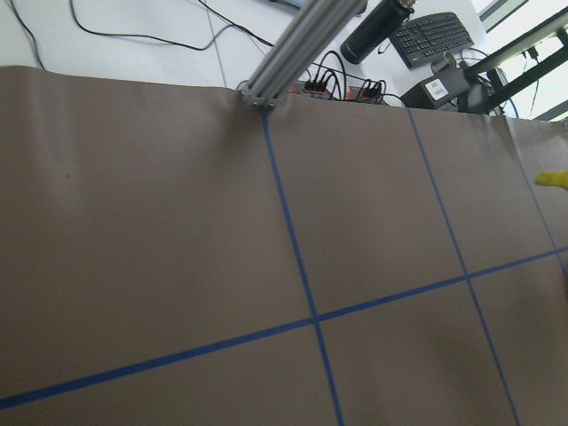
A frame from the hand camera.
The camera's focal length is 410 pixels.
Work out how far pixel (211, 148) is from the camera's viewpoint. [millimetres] Looks like 632 mm.
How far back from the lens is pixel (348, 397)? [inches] 24.4 in or so.
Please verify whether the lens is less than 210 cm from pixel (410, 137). Yep.
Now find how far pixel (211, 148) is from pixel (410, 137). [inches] Looks like 19.7 in.
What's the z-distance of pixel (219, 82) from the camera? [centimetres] Depth: 81.8 cm.
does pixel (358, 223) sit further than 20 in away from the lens Yep.
